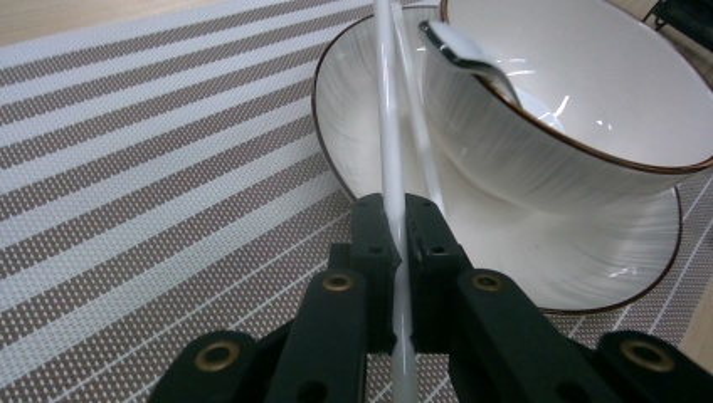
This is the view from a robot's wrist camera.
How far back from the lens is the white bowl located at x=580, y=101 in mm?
~176 millimeters
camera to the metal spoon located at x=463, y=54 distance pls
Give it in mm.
~89 millimeters
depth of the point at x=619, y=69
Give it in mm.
~168 millimeters
